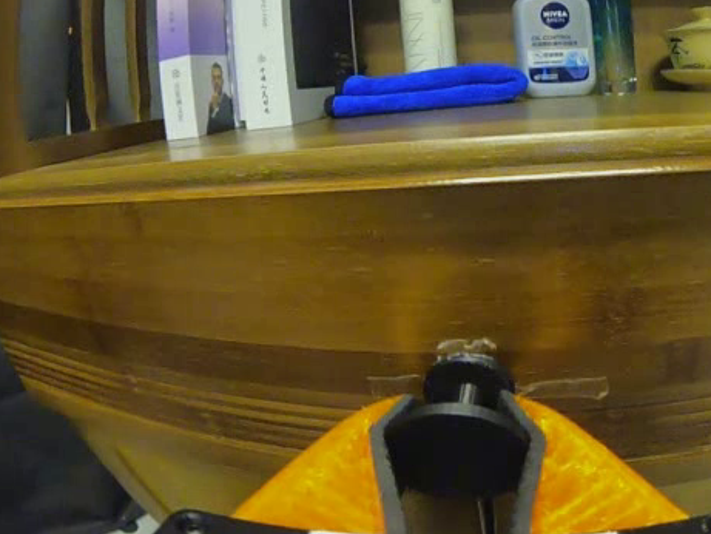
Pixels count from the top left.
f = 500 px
Work out how far the lidded ceramic cup at (710, 45) is from the camera's viewpoint. Roughly is fine. Answer: 0.29 m.
Can you estimate how far the lidded ceramic cup at (710, 45) is from the folded blue cloth at (427, 88)? Roughly is fine. Answer: Roughly 0.24 m in a straight line.
Does the folded blue cloth at (427, 88) lie beyond 0.4 m of the camera? Answer: No
